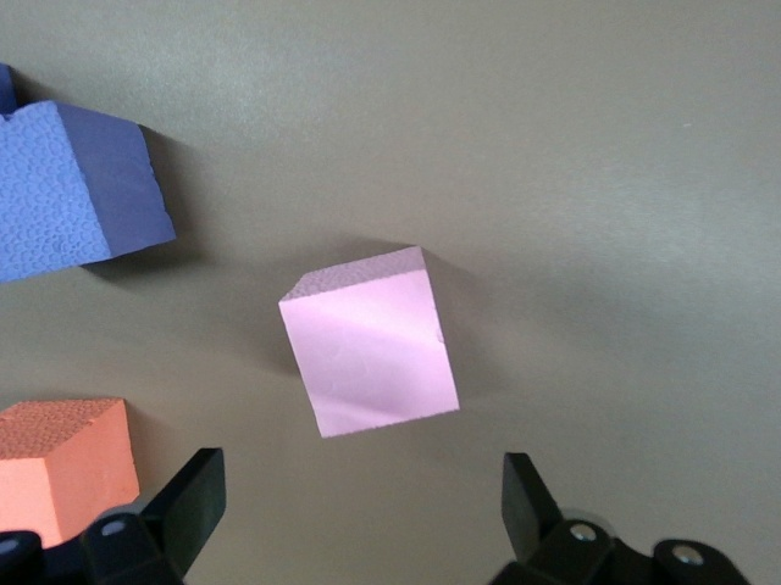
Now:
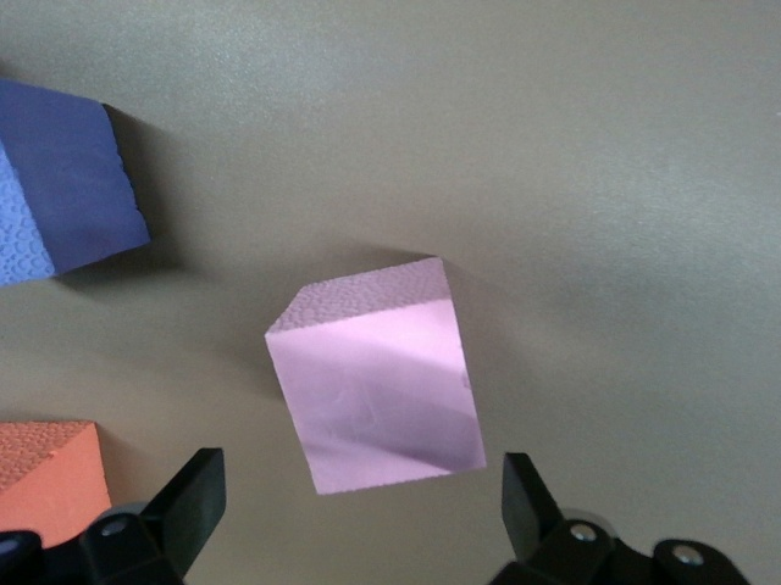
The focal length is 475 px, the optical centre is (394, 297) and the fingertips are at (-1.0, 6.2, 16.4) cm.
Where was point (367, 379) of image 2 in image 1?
[360, 338]
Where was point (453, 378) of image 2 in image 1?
[429, 335]
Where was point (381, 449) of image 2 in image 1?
[372, 397]
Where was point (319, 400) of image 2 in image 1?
[322, 355]
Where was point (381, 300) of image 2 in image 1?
[371, 275]
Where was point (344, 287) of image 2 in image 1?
[340, 270]
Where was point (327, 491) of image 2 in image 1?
[330, 434]
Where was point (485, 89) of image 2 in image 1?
[451, 108]
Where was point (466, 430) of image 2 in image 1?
[441, 378]
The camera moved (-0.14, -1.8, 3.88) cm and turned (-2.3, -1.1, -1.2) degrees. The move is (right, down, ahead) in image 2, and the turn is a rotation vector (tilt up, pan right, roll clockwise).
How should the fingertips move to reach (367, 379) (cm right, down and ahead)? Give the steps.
Same point in image 1: (360, 338)
Lens distortion: small
Without the rotation = (360, 338) rotated by (2.3, 1.1, 1.2) degrees = (369, 318)
Shift in y = 318 − 379 = -61 px
Pixels from centre = 318 − 297 = 21 px
Depth = (focal length × move down − pixels from centre × move ahead) ÷ shift = (475 × (-1.8) − 21 × 3.88) ÷ (-61) = (-855 − 81.48) ÷ (-61) = -936.48 ÷ (-61) = 15.4 cm
Right of the camera = (x − centre x) × depth ÷ focal length = (367 − 394) × 15.4 ÷ 475 = -0.9 cm
Down from the camera = (y − centre y) × depth ÷ focal length = (379 − 297) × 15.4 ÷ 475 = 2.7 cm
From the fingertips = (right, down, depth) − fingertips = (-0.9, 2.7, 15.4) − (-1.0, 6.2, 16.4) = (0.1, -3.5, -1.0) cm
Would the fingertips close on that exact spot? no
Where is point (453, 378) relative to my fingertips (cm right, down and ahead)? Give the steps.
Same point in image 1: (429, 335)
Lens distortion: small
Without the rotation = (429, 335) rotated by (2.3, 1.1, 1.2) degrees = (437, 317)
Shift in y = 317 − 378 = -61 px
Pixels from centre = 317 − 297 = 20 px
Depth = (focal length × move down − pixels from centre × move ahead) ÷ shift = (475 × (-1.8) − 20 × 3.88) ÷ (-61) = (-855 − 77.6) ÷ (-61) = -932.6 ÷ (-61) = 15.3 cm
Right of the camera = (x − centre x) × depth ÷ focal length = (453 − 394) × 15.3 ÷ 475 = 1.9 cm
Down from the camera = (y − centre y) × depth ÷ focal length = (378 − 297) × 15.3 ÷ 475 = 2.6 cm
From the fingertips = (right, down, depth) − fingertips = (1.9, 2.6, 15.3) − (-1.0, 6.2, 16.4) = (2.9, -3.6, -1.1) cm
Would the fingertips close on that exact spot? no
